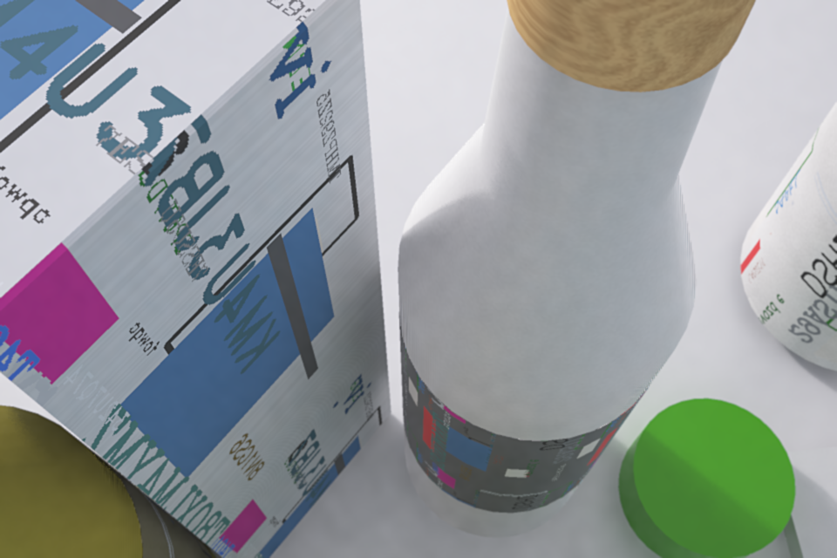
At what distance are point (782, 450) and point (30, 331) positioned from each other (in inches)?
9.44

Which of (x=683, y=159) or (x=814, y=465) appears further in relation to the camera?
(x=814, y=465)

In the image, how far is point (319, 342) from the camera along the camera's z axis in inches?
8.19

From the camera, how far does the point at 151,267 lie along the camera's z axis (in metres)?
0.129

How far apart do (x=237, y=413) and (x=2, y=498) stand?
0.165 feet

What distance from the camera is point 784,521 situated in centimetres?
27.6

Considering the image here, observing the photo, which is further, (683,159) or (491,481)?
(491,481)

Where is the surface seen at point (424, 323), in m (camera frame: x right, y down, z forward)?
(0.001, 0.008, 0.175)

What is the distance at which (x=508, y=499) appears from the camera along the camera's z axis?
244 millimetres

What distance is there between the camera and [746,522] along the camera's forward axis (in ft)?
0.904

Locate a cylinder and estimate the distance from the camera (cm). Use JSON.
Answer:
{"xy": [706, 482], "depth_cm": 28.1}

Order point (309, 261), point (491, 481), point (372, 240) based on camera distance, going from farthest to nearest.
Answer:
point (491, 481)
point (372, 240)
point (309, 261)

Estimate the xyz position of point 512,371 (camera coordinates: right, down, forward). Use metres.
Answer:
(0.017, 0.017, 0.166)

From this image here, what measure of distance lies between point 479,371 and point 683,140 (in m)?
0.062

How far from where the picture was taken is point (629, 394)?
0.583 ft

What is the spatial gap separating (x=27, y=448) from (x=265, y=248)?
2.36 inches

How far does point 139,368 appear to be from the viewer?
0.473ft

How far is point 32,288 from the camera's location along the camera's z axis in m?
0.110
